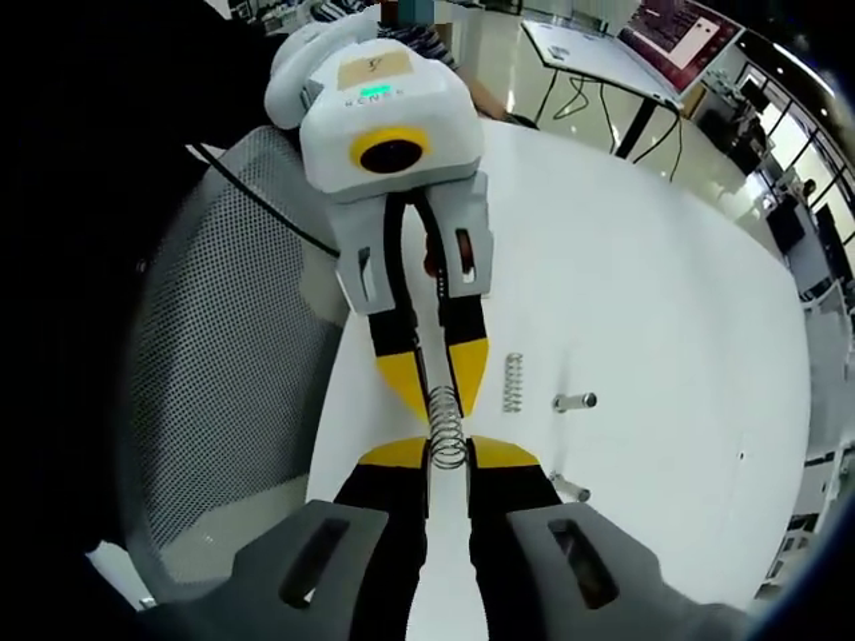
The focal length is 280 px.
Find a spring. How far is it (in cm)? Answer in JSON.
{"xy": [512, 394], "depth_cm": 23.9}
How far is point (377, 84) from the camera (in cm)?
6.5
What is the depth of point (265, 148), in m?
0.163
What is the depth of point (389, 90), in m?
0.065
